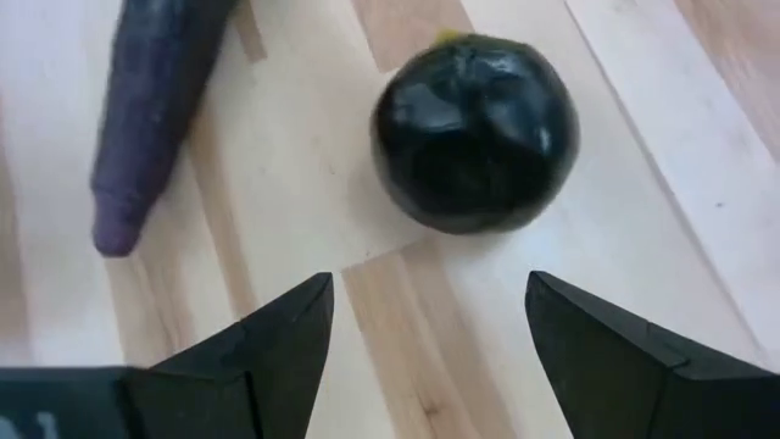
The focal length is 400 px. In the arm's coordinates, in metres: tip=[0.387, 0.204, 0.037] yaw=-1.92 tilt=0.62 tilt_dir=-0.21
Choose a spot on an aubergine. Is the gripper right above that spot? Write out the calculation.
Aubergine: at (474, 132)
Where the gripper would land: (435, 297)
Error right in the picture: about 0.011 m
Error up in the picture: about 0.039 m
Picture right, in the arm's axes = (cos(yaw), sin(yaw)) = (cos(-1.92), sin(-1.92)) = (-0.342, -0.940)
Picture up, in the arm's axes = (-sin(yaw), cos(yaw)) = (0.940, -0.342)
Move = error right * picture right + error up * picture up = 0.011 * (-0.342, -0.940) + 0.039 * (0.940, -0.342) = (0.033, -0.024) m
New position = tip + move = (0.387, 0.204) + (0.033, -0.024) = (0.420, 0.180) m
Length of the move = sqrt(0.033^2 + (-0.024)^2) = 0.041 m
Lined up (within 0.02 m)? 0.041 >= 0.02, so no
